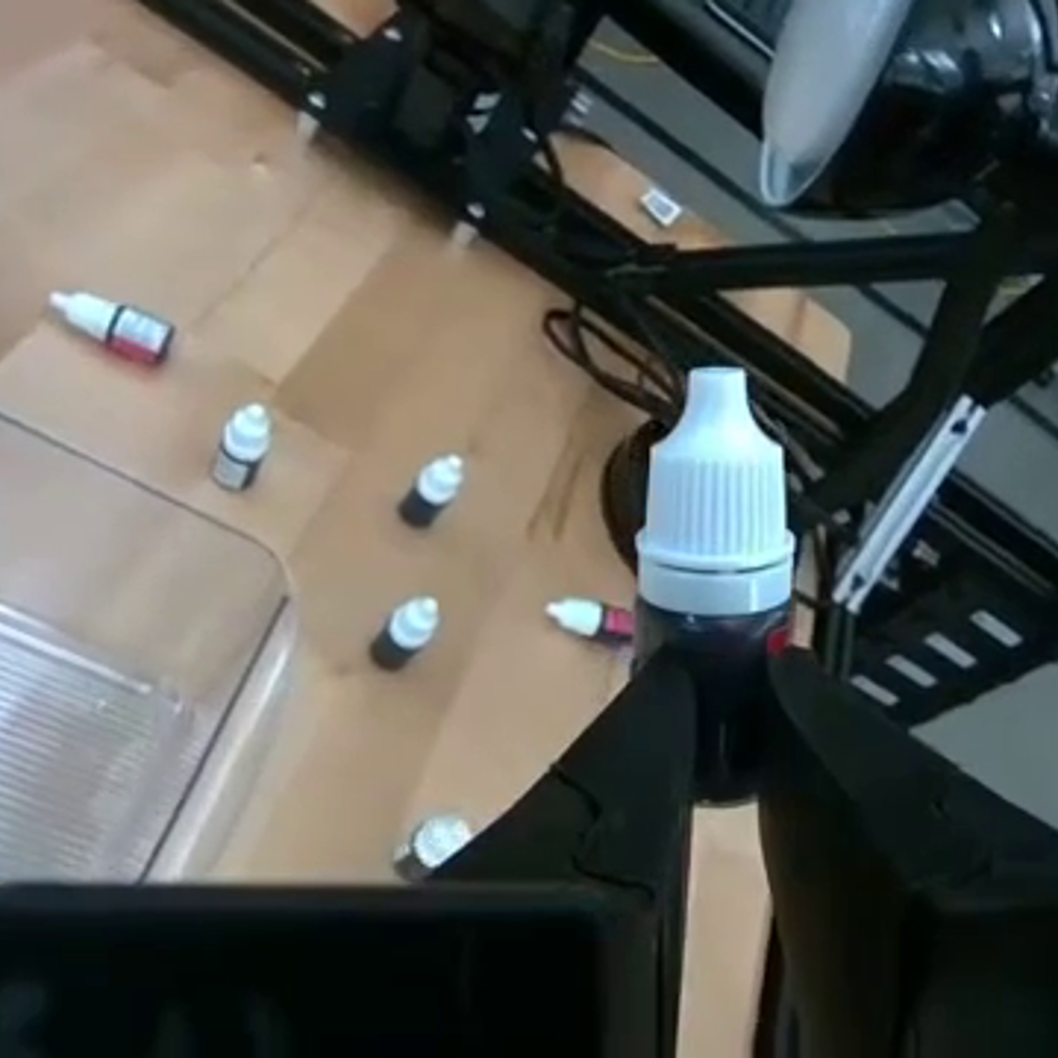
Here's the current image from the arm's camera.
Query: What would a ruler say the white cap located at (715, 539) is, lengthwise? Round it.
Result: 0.03 m
